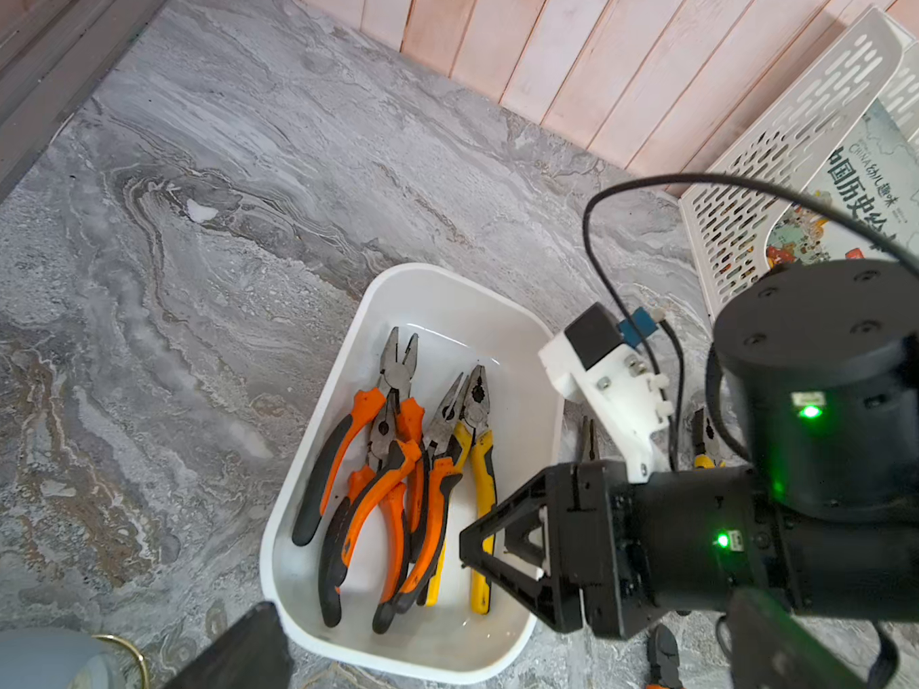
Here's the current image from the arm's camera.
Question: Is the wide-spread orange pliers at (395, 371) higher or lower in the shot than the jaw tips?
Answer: Higher

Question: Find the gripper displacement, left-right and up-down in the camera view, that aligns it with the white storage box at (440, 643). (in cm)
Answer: Left 4.4 centimeters, down 20.3 centimeters

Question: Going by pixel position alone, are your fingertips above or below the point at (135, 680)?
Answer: Above

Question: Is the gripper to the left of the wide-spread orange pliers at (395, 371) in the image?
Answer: No

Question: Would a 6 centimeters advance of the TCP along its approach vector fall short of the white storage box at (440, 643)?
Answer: Yes

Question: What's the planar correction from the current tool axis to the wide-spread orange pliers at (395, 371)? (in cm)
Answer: Left 8.7 centimeters, down 8.1 centimeters

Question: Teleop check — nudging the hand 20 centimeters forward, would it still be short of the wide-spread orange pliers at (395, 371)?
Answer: Yes

